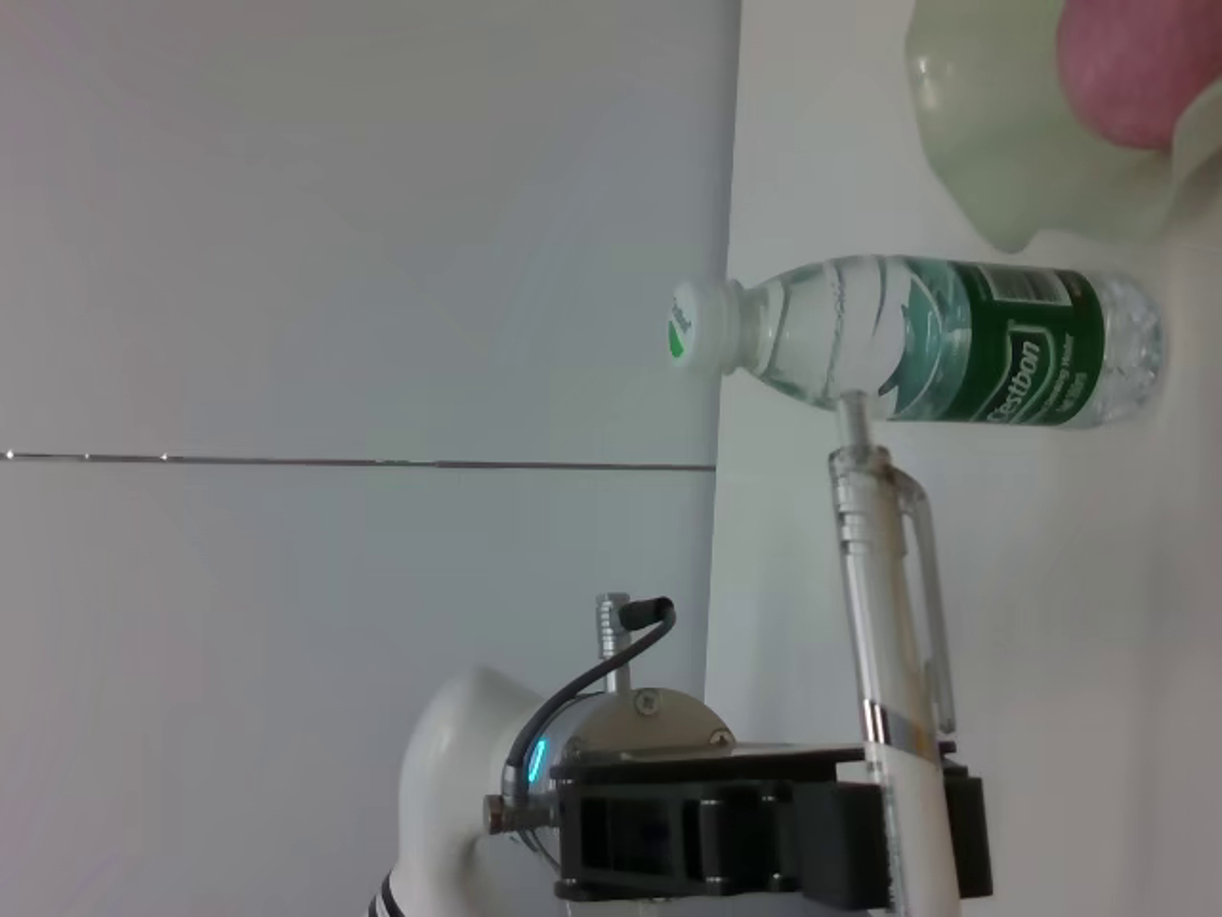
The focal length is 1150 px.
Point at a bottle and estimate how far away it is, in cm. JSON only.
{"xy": [948, 339], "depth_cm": 39.8}
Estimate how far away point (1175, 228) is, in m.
0.42
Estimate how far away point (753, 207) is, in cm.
81.8
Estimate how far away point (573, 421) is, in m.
0.86
